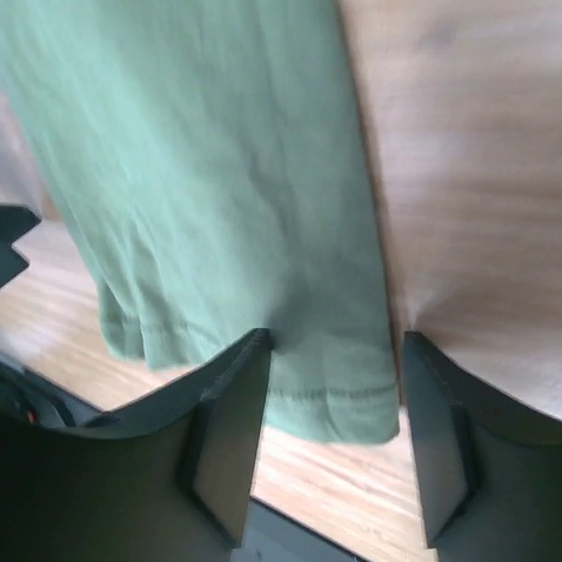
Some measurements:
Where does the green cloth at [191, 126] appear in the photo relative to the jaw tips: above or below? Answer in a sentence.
The green cloth at [191, 126] appears above the jaw tips in the photo.
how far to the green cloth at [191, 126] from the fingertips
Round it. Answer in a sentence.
The Euclidean distance from the gripper fingertips to the green cloth at [191, 126] is 8 cm.
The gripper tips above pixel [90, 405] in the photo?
Yes.
